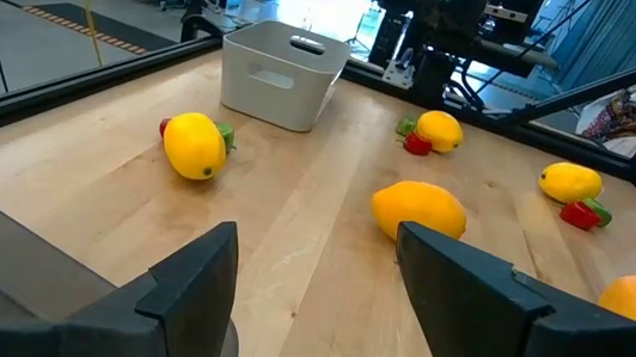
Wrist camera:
**Question:** If you counted objects on each side of the photo's vertical midline, which side's count, left or right, would include the yellow lemon-sized fruit at (x=193, y=140)?
**Answer:** Left.

**Question:** If this image loads line by line from the top down, which of the orange fruit at (x=631, y=297) or the yellow lemon-sized fruit at (x=193, y=140) appears on screen first?
**Answer:** The yellow lemon-sized fruit.

**Question:** Which half of the picture (right or left) would you mask so that the yellow lemon-sized fruit at (x=193, y=140) disappears?
**Answer:** Left.

**Question:** If I slice the image with a vertical cut through the gripper, which piece, right or left, would not contain the orange fruit at (x=631, y=297)?
**Answer:** Left.

